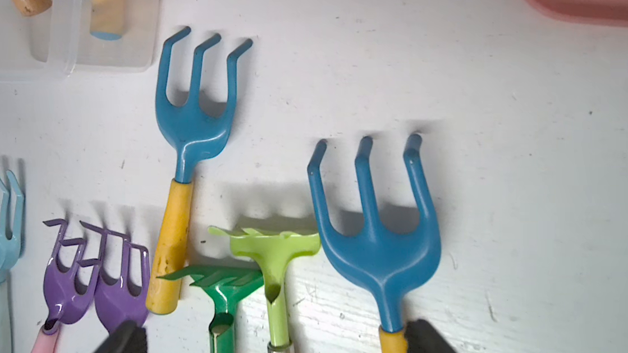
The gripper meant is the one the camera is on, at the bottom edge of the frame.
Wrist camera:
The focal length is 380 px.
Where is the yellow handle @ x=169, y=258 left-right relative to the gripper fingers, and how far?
Left 3.1 inches
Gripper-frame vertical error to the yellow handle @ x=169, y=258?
Down 5.1 inches
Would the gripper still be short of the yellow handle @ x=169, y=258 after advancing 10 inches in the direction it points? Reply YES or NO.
NO
